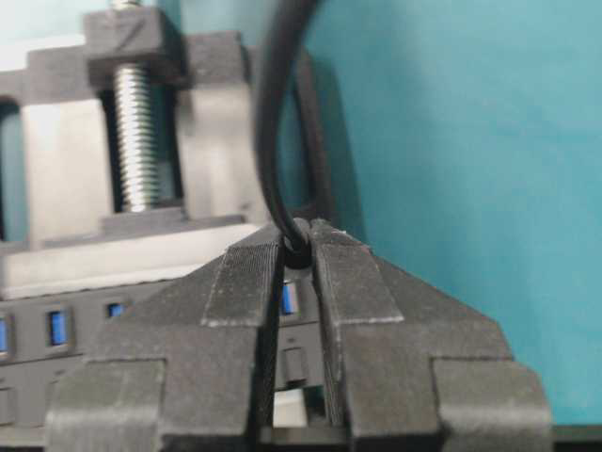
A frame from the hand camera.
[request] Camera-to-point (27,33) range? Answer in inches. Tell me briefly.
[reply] The camera is separated from point (27,33) by 11.5in.
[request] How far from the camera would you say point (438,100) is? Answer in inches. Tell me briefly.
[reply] The camera depth at point (438,100) is 11.9in.
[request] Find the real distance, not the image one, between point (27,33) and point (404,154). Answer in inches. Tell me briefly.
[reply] Taking depth into account, point (27,33) and point (404,154) are 7.5in apart.
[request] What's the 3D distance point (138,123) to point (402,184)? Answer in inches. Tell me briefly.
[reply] As the crow flies, point (138,123) to point (402,184) is 4.9in.
